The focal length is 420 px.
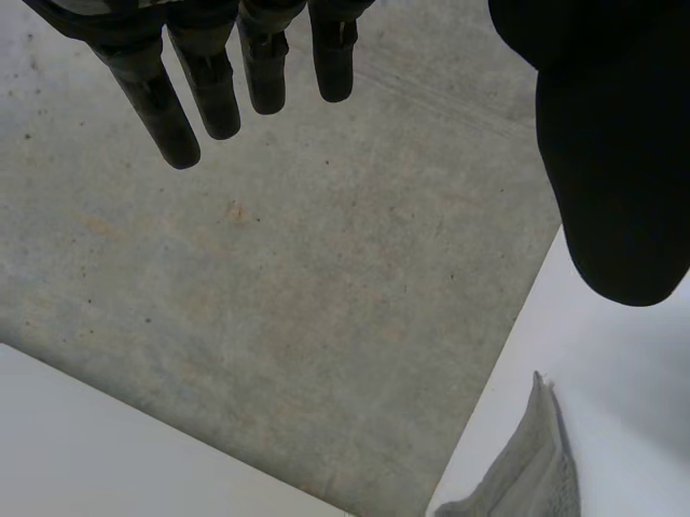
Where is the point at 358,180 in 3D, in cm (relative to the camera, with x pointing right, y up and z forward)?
(1.7, 11.1, 57.5)

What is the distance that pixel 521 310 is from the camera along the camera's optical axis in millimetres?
556

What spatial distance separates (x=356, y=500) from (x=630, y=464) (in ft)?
1.402

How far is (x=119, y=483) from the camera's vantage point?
0.476 m

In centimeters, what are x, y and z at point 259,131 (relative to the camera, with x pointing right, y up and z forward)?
(-12.0, 18.0, 58.4)

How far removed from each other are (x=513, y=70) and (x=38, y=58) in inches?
26.36

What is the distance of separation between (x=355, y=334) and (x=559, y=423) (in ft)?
0.947

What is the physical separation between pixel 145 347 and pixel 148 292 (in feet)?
0.265

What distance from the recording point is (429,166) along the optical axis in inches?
22.28

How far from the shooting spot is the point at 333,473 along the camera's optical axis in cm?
59.4

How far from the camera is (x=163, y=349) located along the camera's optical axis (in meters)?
0.609

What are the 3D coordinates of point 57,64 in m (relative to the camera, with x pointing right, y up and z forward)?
(-0.417, 0.287, 0.606)

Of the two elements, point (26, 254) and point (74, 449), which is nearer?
point (74, 449)

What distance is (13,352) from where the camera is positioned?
623 mm

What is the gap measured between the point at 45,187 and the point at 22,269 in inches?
5.04

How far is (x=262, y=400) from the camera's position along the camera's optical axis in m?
0.599

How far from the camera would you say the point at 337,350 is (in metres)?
0.586

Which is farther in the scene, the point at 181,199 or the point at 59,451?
the point at 181,199

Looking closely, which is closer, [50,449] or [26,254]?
[50,449]

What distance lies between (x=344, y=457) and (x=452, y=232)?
1.137 feet

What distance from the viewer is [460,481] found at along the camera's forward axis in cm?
50.8
